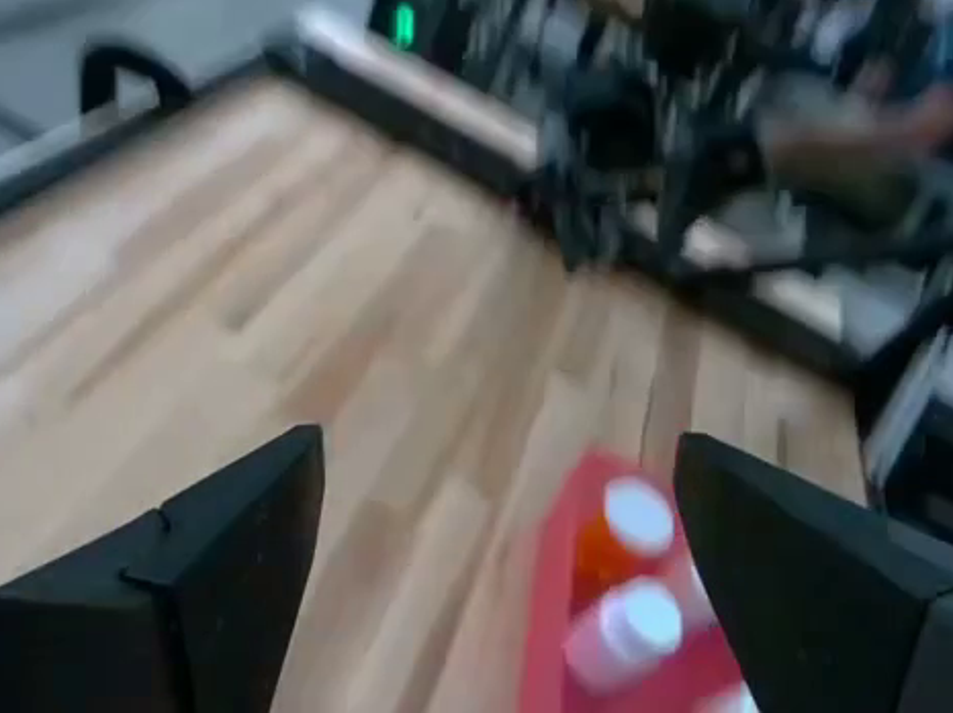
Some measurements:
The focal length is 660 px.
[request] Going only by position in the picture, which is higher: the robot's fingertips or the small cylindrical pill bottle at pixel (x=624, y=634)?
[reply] the robot's fingertips
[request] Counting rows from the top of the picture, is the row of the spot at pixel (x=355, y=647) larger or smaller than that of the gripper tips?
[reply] larger
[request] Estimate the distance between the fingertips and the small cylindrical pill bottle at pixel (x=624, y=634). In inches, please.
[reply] 11.6
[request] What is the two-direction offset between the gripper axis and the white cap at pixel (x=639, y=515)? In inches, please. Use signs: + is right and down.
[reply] +4.1, +7.1
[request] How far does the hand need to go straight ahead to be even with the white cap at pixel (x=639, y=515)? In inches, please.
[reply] 10.0
